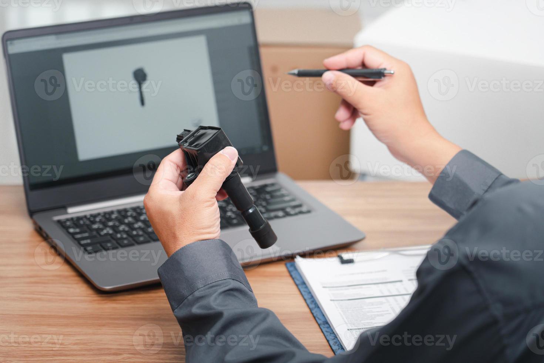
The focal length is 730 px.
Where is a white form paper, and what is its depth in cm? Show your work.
Position in the image: (362, 288)
Opposite edges: (316, 300), (424, 257)
Size in pixels = sqrt((424 - 316)**2 + (300 - 257)**2) = 116 px
Real size ~ 13.0 cm
Depth = focal length * real size / size in pixels = 730 * 13.0 / 116 = 81.8 cm
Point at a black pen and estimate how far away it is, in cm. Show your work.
Position in the image: (350, 72)
Opposite edges: (288, 72), (394, 73)
Size in pixels = sqrt((394 - 288)**2 + (73 - 72)**2) = 106 px
Real size ~ 13.3 cm
Depth = focal length * real size / size in pixels = 730 * 13.3 / 106 = 91.6 cm
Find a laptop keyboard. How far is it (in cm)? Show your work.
Position in the image: (142, 230)
Opposite edges: (68, 233), (301, 202)
Size in pixels = sqrt((301 - 68)**2 + (233 - 202)**2) = 235 px
Real size ~ 28.8 cm
Depth = focal length * real size / size in pixels = 730 * 28.8 / 235 = 89.5 cm
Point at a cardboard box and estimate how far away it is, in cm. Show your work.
Position in the image: (304, 95)
Opposite edges: (297, 9), (309, 178)
Size in pixels = sqrt((309 - 297)**2 + (178 - 9)**2) = 169 px
Real size ~ 29.1 cm
Depth = focal length * real size / size in pixels = 730 * 29.1 / 169 = 125.7 cm
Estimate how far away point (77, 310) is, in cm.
77.6
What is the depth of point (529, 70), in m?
0.895
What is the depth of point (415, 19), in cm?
102.4
